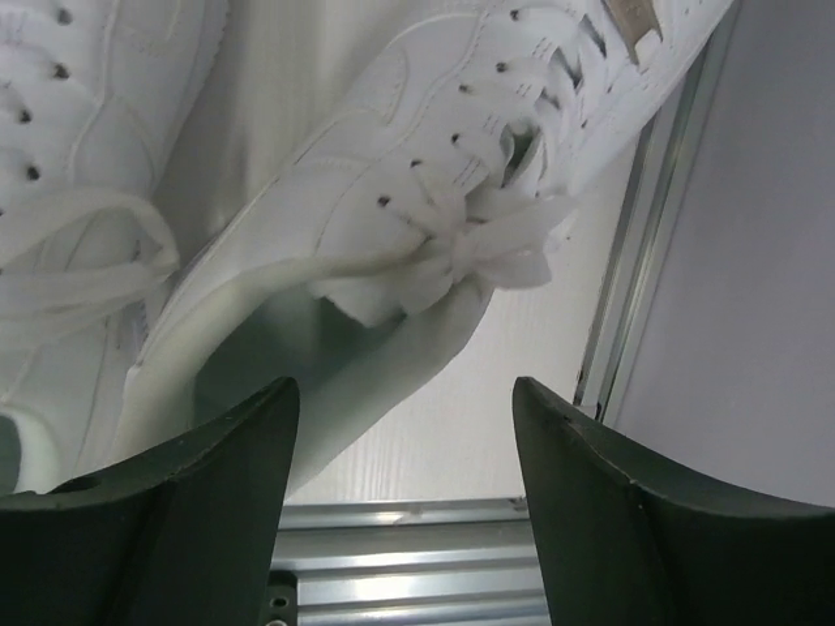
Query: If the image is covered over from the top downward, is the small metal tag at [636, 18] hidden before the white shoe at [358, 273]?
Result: Yes
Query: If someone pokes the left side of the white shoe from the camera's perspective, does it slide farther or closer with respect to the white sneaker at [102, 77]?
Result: Farther
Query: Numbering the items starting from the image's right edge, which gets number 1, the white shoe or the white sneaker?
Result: The white shoe
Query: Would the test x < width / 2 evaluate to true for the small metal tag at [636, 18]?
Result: No
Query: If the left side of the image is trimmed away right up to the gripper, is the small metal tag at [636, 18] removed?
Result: No
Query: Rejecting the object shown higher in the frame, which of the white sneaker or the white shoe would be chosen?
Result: The white shoe
